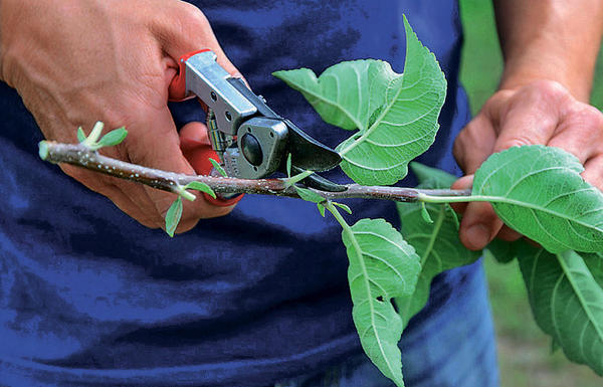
For the pruning shears, the width is five centimetres.
